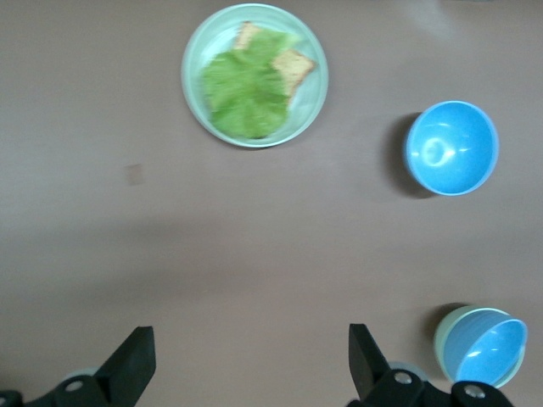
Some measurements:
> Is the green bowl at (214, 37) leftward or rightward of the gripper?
Left
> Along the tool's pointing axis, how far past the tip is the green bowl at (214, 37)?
31.8 cm
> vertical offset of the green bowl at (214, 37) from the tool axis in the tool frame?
Up: 27.3 cm
